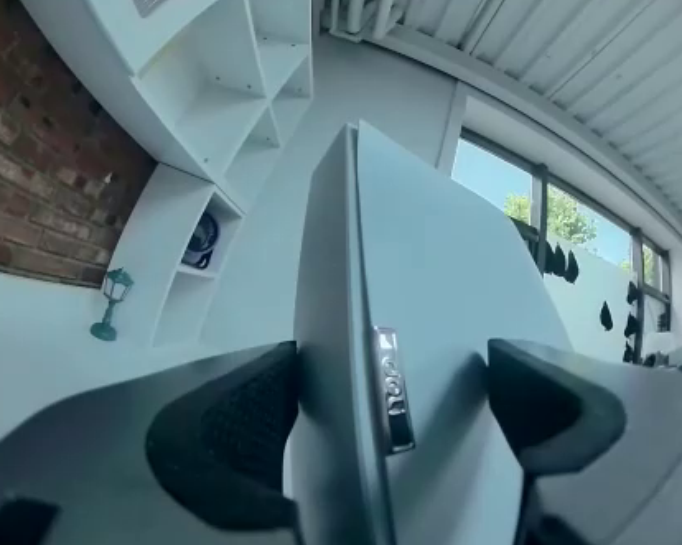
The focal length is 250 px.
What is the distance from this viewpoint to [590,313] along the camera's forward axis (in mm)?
1560

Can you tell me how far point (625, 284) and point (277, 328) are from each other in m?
3.24

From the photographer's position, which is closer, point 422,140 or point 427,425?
point 427,425

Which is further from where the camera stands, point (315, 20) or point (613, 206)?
point (613, 206)

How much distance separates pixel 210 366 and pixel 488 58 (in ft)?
7.51

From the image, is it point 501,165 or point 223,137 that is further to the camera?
point 501,165

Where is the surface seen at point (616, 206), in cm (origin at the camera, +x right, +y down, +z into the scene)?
(290.5, -54.6, 157.2)

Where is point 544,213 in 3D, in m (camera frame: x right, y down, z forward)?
(1.651, -0.424, 1.556)

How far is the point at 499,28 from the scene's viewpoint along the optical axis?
952mm

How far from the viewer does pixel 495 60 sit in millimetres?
1198

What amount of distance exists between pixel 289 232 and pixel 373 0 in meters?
1.73

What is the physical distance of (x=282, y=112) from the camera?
1.02 metres

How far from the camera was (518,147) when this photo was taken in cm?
156.9

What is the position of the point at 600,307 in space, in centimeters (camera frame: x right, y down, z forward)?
(233.3, 47.7, 157.1)

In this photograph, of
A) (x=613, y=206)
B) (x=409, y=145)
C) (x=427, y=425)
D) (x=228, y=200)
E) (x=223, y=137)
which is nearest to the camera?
(x=427, y=425)

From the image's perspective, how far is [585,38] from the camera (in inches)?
26.11

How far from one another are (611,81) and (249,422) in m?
2.58

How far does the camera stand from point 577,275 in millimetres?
1584

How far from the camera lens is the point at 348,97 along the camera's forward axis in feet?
4.24

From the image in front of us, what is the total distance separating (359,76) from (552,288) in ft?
7.20

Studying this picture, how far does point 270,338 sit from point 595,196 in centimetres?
306.1

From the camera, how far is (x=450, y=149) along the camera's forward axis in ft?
4.21

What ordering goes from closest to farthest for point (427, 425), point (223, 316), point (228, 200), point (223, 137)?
point (427, 425), point (223, 137), point (228, 200), point (223, 316)
